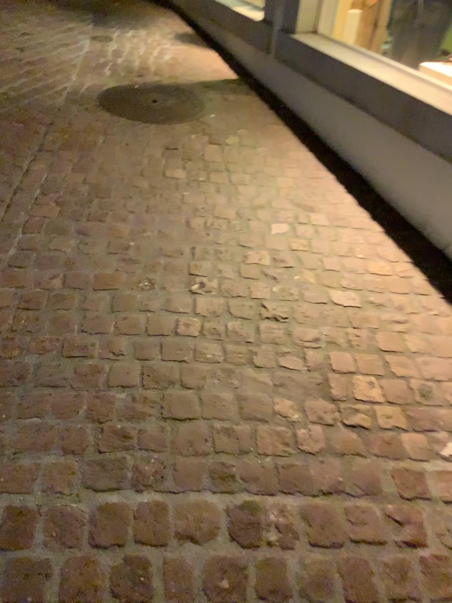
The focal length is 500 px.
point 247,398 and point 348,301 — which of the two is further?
point 348,301

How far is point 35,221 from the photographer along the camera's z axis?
210cm

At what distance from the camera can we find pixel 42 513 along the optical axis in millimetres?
1180

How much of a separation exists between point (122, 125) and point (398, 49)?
1747mm

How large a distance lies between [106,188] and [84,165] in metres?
0.26

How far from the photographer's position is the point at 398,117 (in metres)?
2.33

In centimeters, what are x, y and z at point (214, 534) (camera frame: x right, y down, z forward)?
(-3, 57, 118)

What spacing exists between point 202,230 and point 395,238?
2.96 feet

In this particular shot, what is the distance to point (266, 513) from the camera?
1.24 meters

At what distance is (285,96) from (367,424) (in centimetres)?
246

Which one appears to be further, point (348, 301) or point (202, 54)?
point (202, 54)

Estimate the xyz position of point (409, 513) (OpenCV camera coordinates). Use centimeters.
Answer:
(48, 57, 130)

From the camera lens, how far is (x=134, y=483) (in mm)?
1256

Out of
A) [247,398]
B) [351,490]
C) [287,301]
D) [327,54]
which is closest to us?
[351,490]

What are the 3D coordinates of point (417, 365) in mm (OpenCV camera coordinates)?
(664, 243, 1726)

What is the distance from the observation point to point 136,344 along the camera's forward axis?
5.31ft

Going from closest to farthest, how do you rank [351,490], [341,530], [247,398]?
[341,530] < [351,490] < [247,398]

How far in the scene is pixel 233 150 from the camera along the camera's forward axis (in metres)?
2.81

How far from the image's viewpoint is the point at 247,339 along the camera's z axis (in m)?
1.70

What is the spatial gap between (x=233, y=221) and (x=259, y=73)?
6.08 feet

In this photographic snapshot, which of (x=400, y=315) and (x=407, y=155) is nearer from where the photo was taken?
(x=400, y=315)

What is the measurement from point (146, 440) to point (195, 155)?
5.87 feet

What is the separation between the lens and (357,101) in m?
2.58
